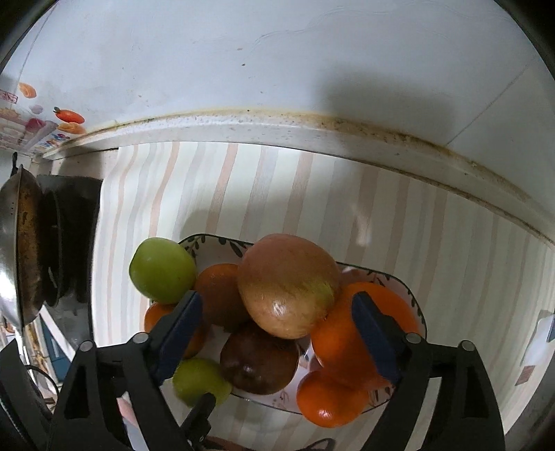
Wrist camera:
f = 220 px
With the camera as the reference point, is the plate at (208, 249) closer or farther than the brownish-yellow fruit at (288, 279)? -> farther
Picture the camera frozen in place: which way must the green apple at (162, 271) move to reach the horizontal centre of the image? -> right
Is the brownish-yellow fruit at (288, 279) small enough across to fit between gripper fingers set to 0.09 meters? -> yep
To reach the brownish-yellow fruit at (288, 279), does the green apple need to go left or right, judging by the image? -> right
